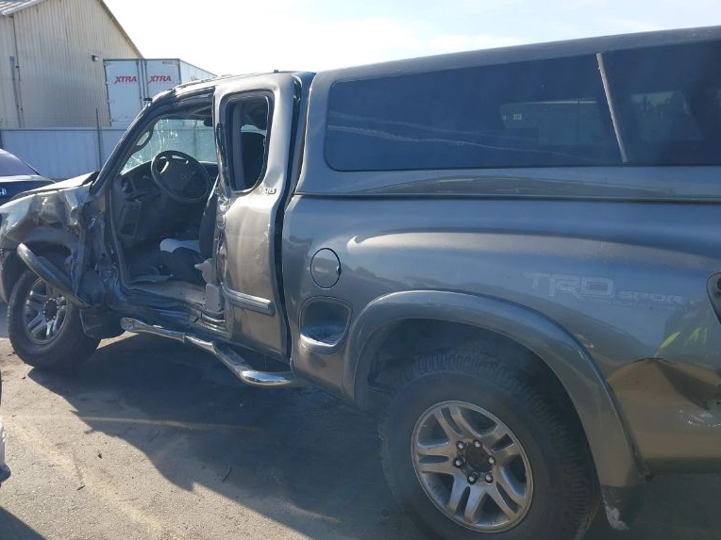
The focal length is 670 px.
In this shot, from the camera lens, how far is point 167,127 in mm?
4850

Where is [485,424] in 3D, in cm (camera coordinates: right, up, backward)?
(50, -62, -269)

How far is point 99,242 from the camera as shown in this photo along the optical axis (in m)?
4.83

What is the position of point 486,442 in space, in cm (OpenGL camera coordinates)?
(49, -68, -263)

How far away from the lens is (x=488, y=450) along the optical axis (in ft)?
8.65

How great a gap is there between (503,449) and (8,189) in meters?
7.30

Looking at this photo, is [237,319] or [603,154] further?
[237,319]

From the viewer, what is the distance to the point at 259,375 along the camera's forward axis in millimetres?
3575

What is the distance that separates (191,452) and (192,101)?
85.5 inches

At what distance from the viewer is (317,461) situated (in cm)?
374

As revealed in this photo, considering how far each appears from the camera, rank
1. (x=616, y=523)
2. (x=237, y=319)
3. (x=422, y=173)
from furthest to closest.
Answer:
(x=237, y=319) → (x=422, y=173) → (x=616, y=523)

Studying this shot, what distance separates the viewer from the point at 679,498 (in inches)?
129

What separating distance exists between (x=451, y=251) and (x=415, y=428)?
78 centimetres

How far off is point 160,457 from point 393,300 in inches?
75.5

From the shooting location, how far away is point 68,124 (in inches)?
1011

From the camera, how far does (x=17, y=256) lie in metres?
5.29

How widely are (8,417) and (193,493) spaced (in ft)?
5.75

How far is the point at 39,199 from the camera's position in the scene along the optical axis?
504 centimetres

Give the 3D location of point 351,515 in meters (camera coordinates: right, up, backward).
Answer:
(-0.04, -1.18, -3.22)

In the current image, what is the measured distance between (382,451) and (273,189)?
4.75 ft

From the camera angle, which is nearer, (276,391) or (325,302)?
(325,302)

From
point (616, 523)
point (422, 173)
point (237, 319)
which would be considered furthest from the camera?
point (237, 319)

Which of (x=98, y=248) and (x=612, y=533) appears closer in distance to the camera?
(x=612, y=533)
